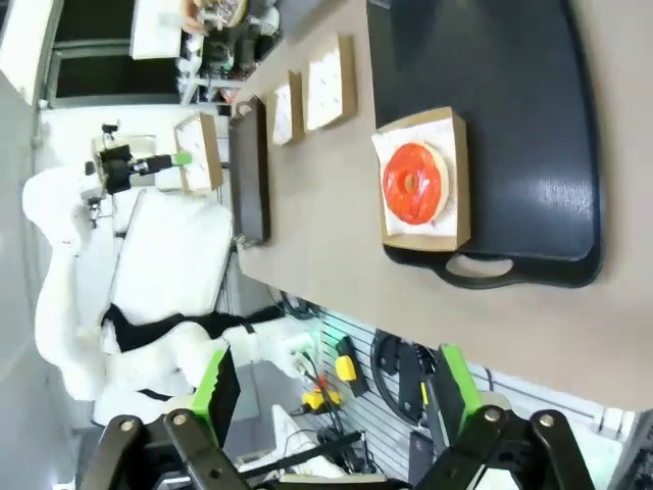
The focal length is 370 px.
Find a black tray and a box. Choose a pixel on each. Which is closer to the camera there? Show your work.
Black tray: pixel (497, 60), depth ≈ 31.4 cm
Box: pixel (439, 128), depth ≈ 36.4 cm
Compare the depths: 31.4 < 36.4
Closer to the camera: black tray
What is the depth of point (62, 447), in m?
2.87
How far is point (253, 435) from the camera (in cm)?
424.9
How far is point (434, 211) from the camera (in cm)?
38.7
